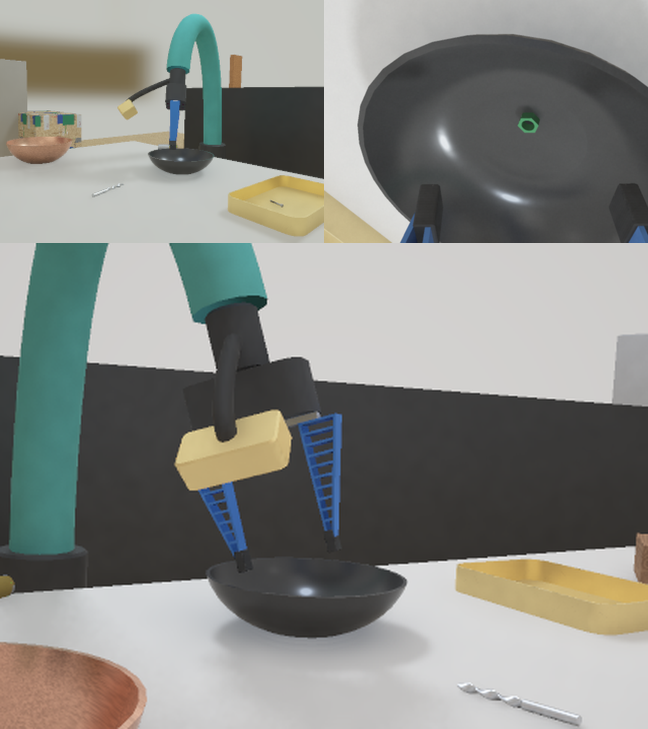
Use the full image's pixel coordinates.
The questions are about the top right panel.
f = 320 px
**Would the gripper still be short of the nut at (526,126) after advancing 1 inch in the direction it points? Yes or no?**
Yes.

